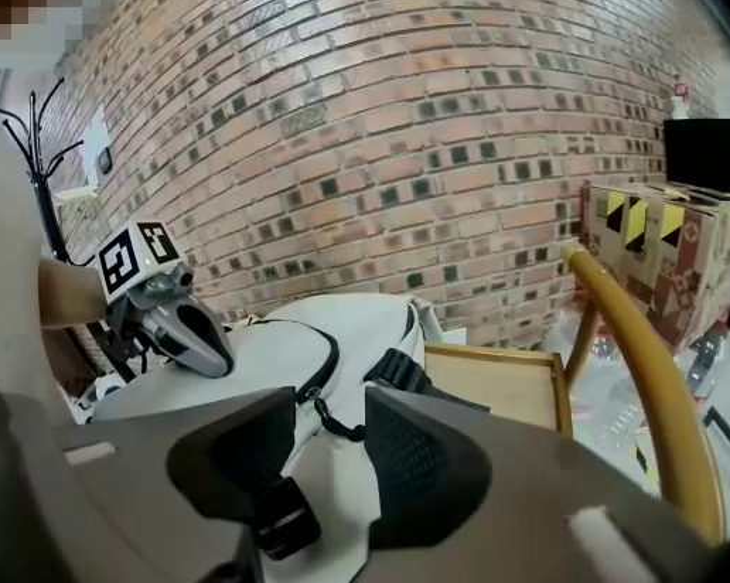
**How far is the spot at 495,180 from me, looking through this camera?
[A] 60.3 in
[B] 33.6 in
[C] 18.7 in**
C

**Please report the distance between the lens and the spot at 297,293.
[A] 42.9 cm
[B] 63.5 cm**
B

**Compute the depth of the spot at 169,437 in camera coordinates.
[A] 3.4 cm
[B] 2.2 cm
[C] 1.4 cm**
A

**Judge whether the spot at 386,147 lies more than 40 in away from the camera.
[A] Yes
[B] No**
B

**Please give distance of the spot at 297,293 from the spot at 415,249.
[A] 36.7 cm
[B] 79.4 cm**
A

